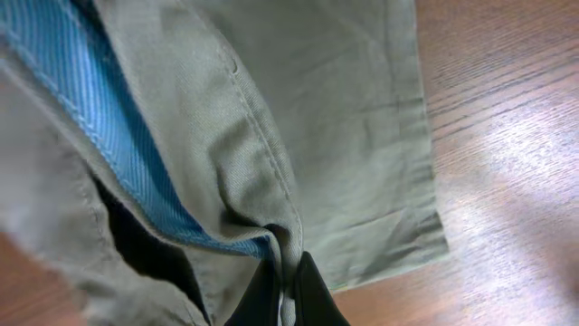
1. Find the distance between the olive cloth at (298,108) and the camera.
22.9 cm
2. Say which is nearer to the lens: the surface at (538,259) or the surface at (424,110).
the surface at (424,110)
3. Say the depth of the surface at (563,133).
24.9 cm
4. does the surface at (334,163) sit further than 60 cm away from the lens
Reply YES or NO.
NO
